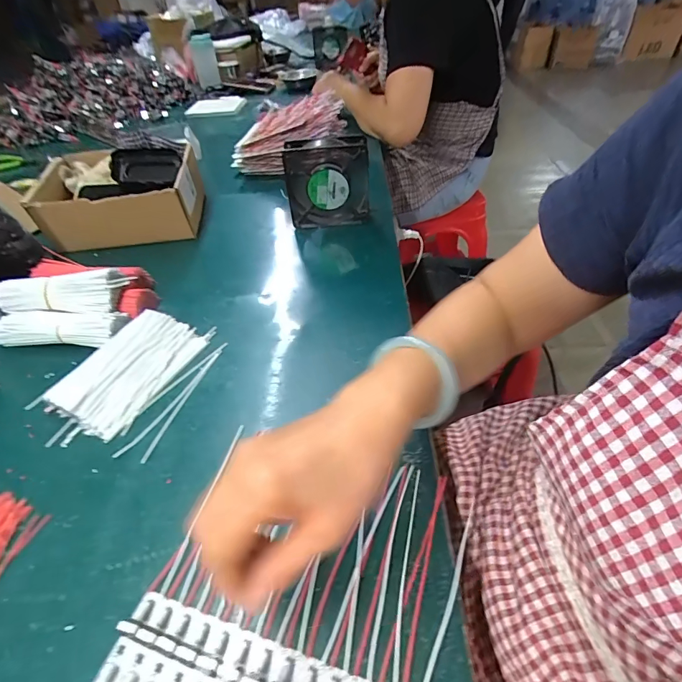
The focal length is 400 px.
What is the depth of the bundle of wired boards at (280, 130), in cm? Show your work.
Endpoints: (239, 170), (336, 97)
Real size ≈ 23.0 cm
Apparent size = √((336 − 239)² + (170 − 97)²) = 121 px
Distance from the camera = focal length × real size ÷ apparent size = 400 × 23.0 ÷ 121 = 76.0 cm
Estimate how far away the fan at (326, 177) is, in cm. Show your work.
Endpoints: (326, 137), (326, 227)
Real size ≈ 13.4 cm
Apparent size = 227 − 137 = 90 px
Distance from the camera = focal length × real size ÷ apparent size = 400 × 13.4 ÷ 90 = 59.6 cm
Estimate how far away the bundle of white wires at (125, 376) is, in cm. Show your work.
Endpoints: (72, 433), (195, 331)
Real size ≈ 17.2 cm
Apparent size = √((195 − 72)² + (433 − 331)²) = 160 px
Distance from the camera = focal length × real size ÷ apparent size = 400 × 17.2 ÷ 160 = 43.0 cm
